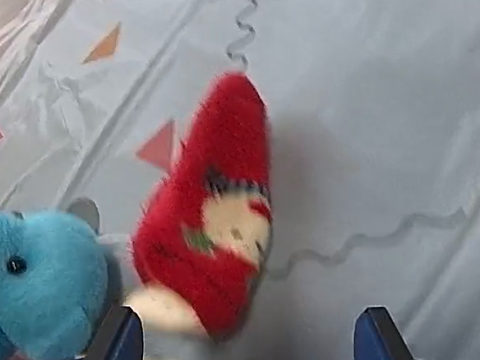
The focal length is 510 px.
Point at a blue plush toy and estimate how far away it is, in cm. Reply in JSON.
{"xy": [22, 284], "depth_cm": 18.9}
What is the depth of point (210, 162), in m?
0.189
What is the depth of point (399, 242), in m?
0.169
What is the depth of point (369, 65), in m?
0.198
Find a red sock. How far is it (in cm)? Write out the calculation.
Pixel: (200, 237)
Endpoints: (166, 326), (259, 95)
Span in the image = √((259 - 166)² + (326 - 95)²) = 249 px
Real span ≈ 9.5 cm
Distance = focal length × real span / span in the image = 510 × 9.5 / 249 = 19.5 cm
